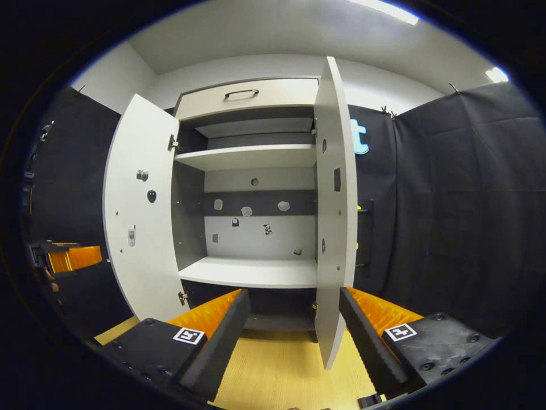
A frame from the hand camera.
Can you tell how far the surface at x=189, y=221 is from the camera? In centimeters, please. -> 66.2 cm
I want the one farther from the camera, the surface at x=361, y=159 or the surface at x=187, y=162. -> The surface at x=361, y=159
Which is farther from the spot the photo was taken from, the surface at x=273, y=111 or the surface at x=398, y=163? -> The surface at x=398, y=163
Estimate the camera's range to the surface at x=383, y=264. In centimeters, please. -> 85.7 cm
In this image, is the surface at x=274, y=162 over 200 cm away from the camera? -> No
Judging from the image, how far is the surface at x=274, y=162 from the surface at x=189, y=221? In centimeters, please. -> 41.7 cm
